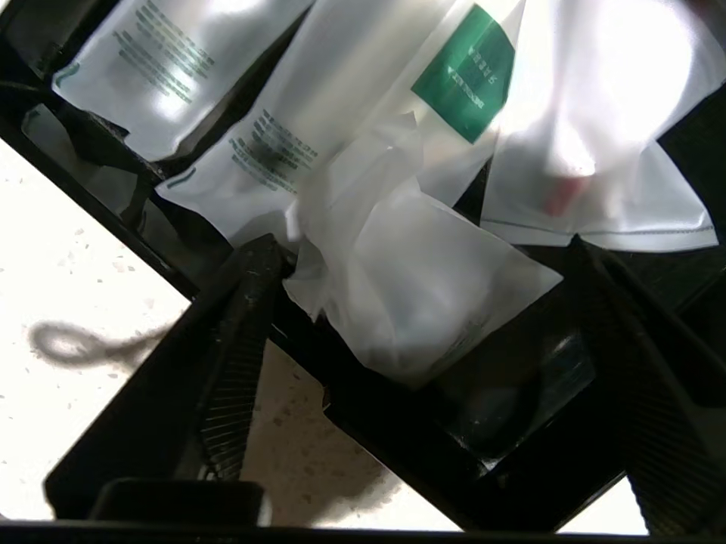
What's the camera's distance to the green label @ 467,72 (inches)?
It's 6 in away.
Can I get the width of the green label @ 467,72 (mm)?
Something like 25 mm.
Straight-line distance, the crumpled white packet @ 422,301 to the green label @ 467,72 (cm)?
My estimate is 7 cm.
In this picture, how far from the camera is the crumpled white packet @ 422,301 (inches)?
Looks like 5 in.
